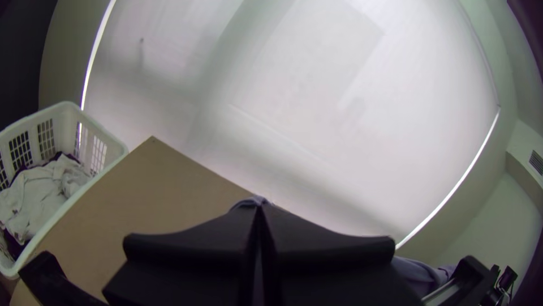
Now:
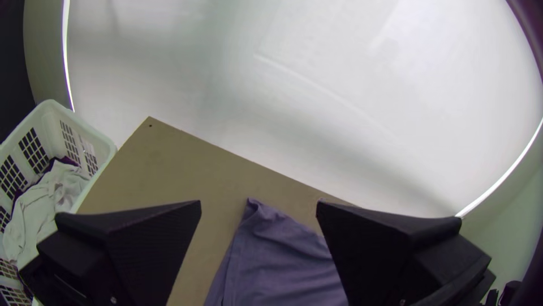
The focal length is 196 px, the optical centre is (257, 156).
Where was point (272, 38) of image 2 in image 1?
[241, 94]
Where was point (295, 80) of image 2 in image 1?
[252, 121]
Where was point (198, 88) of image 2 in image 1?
[190, 121]
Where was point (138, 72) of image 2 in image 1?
[150, 102]
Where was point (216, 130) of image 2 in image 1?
[198, 152]
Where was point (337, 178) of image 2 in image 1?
[283, 195]
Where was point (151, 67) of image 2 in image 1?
[161, 101]
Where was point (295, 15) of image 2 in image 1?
[256, 80]
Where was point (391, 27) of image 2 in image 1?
[315, 86]
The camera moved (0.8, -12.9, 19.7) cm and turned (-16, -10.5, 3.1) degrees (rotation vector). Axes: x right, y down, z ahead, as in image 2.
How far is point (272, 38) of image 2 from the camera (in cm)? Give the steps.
Same point in image 1: (241, 94)
Lens distortion: too large to triangulate
Estimated depth ≈ 30.1 cm
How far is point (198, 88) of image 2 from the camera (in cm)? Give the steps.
Same point in image 1: (190, 121)
Lens distortion: too large to triangulate
Estimated depth ≈ 39.3 cm
